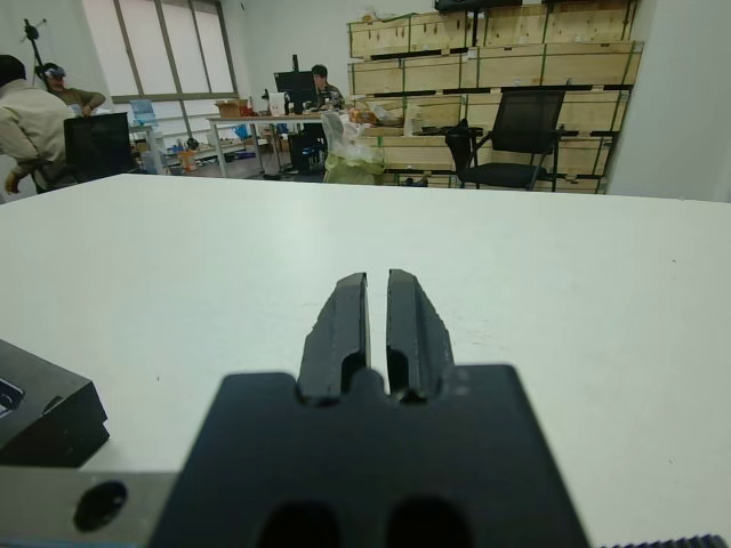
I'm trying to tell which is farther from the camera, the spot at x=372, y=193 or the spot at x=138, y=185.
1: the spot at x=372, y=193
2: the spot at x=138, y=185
2
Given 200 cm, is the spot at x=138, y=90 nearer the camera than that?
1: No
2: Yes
1
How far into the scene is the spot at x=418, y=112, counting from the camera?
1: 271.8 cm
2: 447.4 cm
1
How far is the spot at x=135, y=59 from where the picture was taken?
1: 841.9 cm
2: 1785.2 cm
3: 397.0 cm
3
